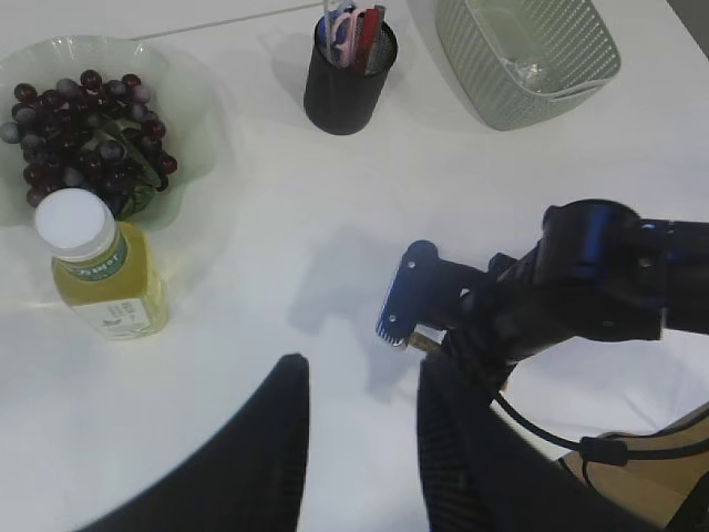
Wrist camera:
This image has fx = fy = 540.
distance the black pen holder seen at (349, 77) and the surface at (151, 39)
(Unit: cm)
24.7 cm

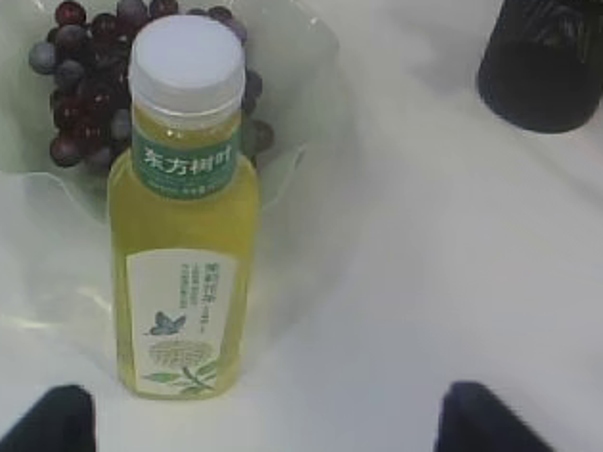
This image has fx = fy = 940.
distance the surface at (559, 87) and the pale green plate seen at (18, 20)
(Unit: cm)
32.9 cm

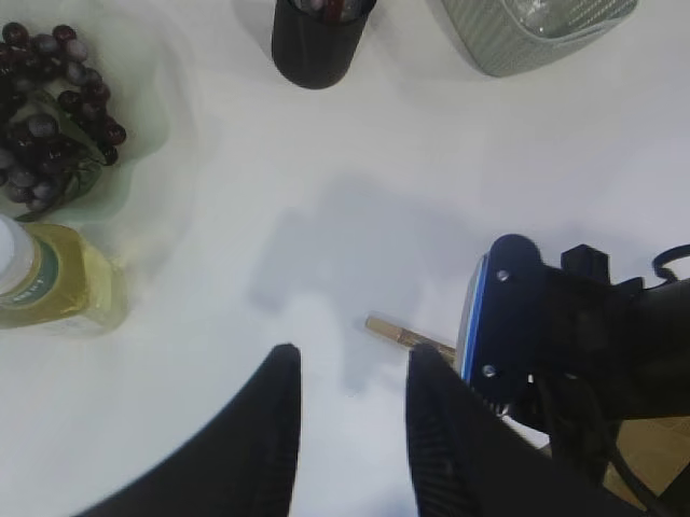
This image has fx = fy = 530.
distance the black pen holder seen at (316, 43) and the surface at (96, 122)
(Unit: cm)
19.4 cm

